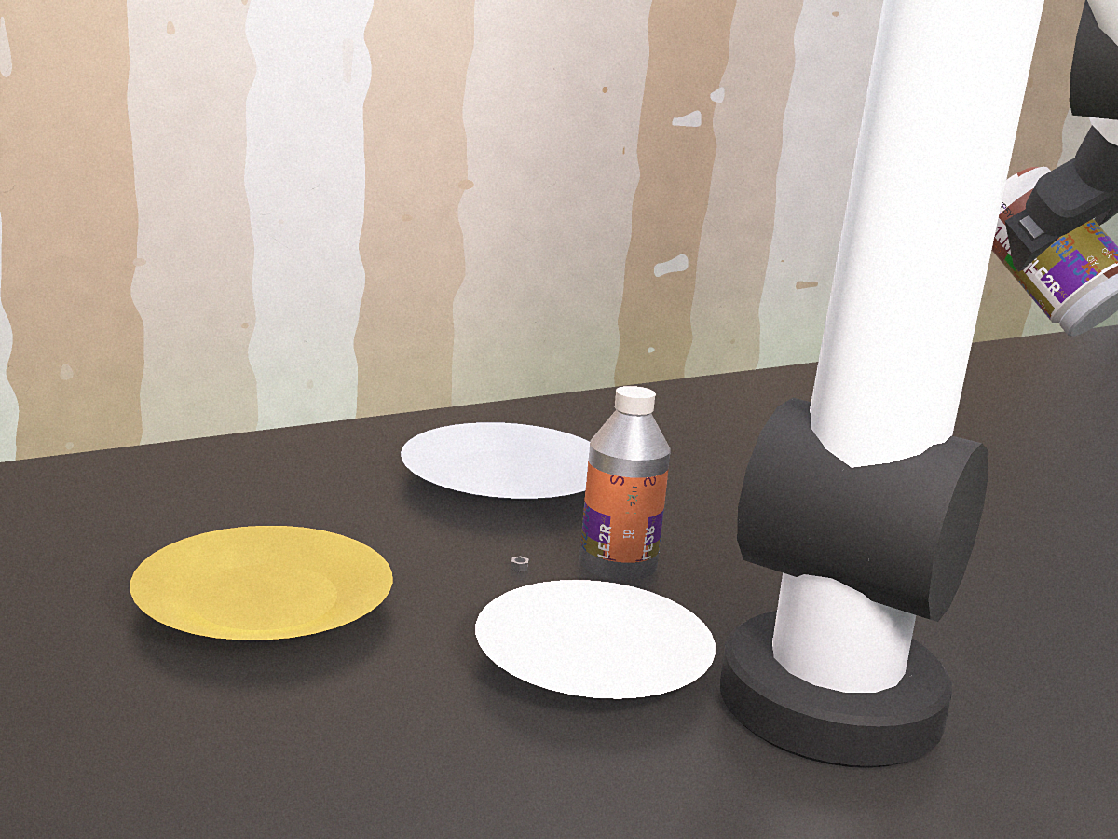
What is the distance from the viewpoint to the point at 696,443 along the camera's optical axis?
4.124 feet

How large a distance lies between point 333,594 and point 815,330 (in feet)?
3.579

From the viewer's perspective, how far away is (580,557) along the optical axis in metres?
0.957

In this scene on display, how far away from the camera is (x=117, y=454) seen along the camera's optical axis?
3.616 feet

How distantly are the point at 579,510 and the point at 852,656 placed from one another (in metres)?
0.377

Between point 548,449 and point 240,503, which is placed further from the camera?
point 548,449

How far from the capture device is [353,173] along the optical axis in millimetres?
1304

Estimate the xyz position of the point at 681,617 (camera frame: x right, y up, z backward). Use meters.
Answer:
(0.086, -0.139, -0.847)

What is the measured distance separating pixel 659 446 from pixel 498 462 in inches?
10.48

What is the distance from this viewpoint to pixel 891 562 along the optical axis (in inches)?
26.83

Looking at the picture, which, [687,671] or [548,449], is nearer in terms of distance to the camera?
[687,671]

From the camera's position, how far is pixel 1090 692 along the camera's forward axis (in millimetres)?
828

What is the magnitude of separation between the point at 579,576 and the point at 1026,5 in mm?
508

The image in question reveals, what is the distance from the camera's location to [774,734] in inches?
28.67

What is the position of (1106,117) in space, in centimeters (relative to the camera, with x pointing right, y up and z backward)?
(38.9, 21.4, -86.0)

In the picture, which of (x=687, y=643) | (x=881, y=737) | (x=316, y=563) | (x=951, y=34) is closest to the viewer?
(x=951, y=34)

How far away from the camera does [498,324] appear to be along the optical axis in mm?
1468

